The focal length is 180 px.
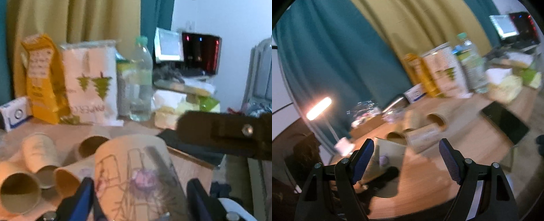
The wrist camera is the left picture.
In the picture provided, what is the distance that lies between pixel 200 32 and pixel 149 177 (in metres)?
2.23

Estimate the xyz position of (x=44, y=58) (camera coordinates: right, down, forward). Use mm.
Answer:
(-254, -155, 439)

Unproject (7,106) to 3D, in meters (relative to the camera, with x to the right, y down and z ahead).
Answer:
(-0.377, -0.027, 0.424)

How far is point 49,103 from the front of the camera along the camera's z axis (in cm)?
45.8

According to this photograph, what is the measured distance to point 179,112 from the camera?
439 millimetres

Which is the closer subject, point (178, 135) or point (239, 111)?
point (178, 135)

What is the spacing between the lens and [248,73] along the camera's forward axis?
1.93m

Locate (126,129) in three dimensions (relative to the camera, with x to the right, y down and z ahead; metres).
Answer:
(-0.024, 0.049, 0.461)

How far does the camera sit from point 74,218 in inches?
2.80

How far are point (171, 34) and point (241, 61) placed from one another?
1023 mm

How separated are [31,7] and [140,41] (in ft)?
1.17

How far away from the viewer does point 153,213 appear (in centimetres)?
7.4

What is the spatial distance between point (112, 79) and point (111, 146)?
354 mm

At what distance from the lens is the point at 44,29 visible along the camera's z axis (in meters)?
0.53

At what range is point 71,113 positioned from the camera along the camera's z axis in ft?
1.66

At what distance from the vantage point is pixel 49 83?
445 millimetres

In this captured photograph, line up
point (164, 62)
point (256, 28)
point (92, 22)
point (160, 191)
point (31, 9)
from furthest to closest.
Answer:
point (256, 28) > point (164, 62) > point (92, 22) > point (31, 9) > point (160, 191)

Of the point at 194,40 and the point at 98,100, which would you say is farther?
the point at 194,40

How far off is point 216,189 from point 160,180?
1238mm

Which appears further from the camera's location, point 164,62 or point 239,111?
point 239,111

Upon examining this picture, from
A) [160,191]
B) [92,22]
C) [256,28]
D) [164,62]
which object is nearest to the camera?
[160,191]

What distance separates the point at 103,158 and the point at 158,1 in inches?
53.94

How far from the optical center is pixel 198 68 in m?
1.88
